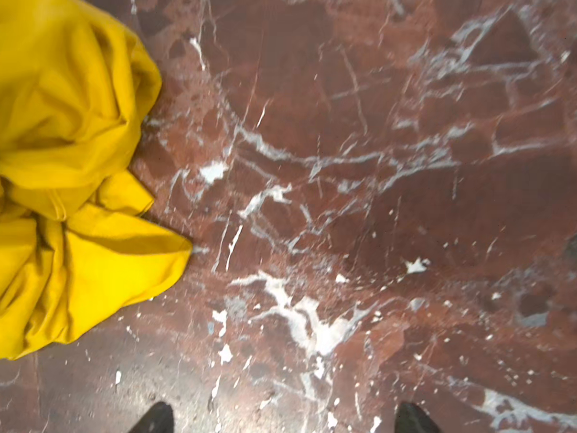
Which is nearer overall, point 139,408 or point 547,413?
point 547,413

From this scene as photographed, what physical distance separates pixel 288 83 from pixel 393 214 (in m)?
0.119

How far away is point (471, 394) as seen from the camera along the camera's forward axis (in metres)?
0.203

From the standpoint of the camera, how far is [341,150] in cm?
23.4

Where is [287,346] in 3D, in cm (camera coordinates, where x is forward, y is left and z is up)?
(21.9, 0.1, -8.4)

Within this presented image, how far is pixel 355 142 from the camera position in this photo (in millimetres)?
234

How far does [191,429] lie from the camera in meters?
0.217

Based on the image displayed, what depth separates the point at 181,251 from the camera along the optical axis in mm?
227

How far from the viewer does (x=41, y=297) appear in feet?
0.710

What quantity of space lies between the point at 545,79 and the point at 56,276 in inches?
14.13

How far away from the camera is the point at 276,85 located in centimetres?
24.7

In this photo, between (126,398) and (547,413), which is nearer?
(547,413)

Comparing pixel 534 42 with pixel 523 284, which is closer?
pixel 523 284

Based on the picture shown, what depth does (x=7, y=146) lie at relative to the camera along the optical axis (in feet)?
0.661

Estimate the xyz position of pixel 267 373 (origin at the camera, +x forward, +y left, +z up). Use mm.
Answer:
(217, 15, -102)

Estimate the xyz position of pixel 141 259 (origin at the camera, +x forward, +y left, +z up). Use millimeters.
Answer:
(218, 101, -28)

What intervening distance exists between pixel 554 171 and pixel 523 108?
44mm

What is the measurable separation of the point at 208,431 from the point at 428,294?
173 millimetres

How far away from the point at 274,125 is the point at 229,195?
2.31 inches

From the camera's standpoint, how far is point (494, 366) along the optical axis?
20.4cm

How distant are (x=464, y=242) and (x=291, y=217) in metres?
0.117
